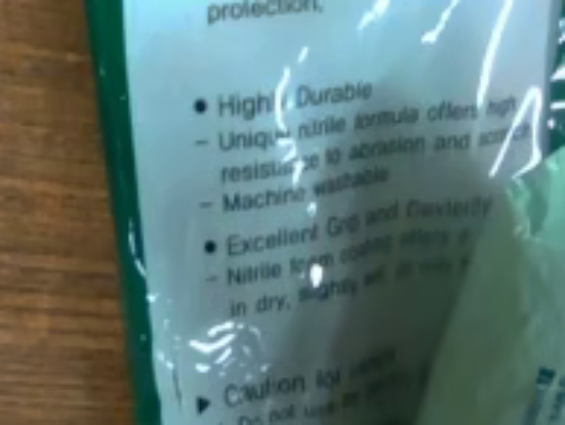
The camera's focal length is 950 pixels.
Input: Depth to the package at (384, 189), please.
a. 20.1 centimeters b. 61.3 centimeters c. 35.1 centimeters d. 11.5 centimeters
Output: d
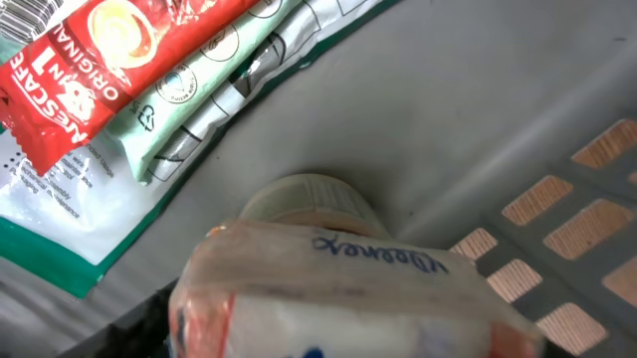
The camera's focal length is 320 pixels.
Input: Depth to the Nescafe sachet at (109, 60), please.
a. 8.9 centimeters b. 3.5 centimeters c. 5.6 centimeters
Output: a
